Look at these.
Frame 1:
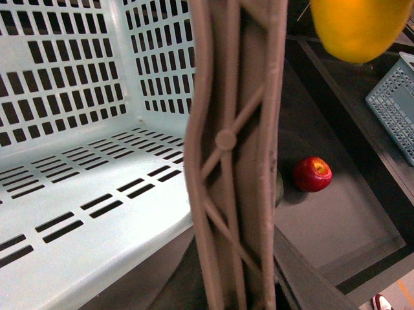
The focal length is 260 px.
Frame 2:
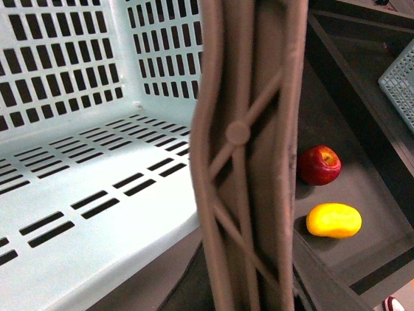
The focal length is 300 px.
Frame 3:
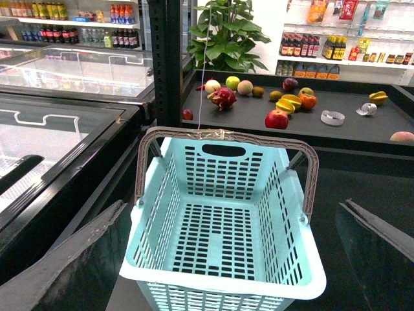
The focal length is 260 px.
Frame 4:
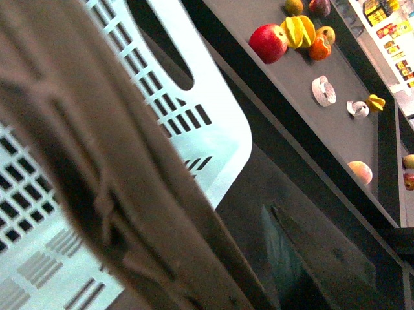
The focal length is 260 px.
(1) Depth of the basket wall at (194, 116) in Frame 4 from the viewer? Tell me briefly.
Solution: Roughly 270 mm.
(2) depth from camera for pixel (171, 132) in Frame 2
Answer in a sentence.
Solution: I'd say 292 mm.
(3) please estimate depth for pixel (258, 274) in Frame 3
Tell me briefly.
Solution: About 545 mm from the camera.
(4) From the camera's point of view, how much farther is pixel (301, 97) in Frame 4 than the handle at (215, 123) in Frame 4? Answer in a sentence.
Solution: Pixel (301, 97) in Frame 4 is farther by 527 mm.
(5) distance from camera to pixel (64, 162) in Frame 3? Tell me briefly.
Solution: Estimated at 586 mm.
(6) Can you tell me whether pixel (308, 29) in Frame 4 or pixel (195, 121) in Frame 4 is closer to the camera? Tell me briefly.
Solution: Closer: pixel (195, 121) in Frame 4
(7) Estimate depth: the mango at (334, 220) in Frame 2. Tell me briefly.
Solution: Around 511 mm.
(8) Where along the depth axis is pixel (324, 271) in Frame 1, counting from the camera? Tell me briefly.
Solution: Roughly 498 mm.
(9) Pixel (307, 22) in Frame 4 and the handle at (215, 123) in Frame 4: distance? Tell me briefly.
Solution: Roughly 772 mm.
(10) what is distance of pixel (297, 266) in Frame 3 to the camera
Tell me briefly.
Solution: About 392 mm.
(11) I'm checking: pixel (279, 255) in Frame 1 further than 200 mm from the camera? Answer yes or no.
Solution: No.
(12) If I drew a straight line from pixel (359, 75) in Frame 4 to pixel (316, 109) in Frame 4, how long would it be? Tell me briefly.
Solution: About 550 mm, straight-line.
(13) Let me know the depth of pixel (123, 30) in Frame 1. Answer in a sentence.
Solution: It's roughly 293 mm from the lens.
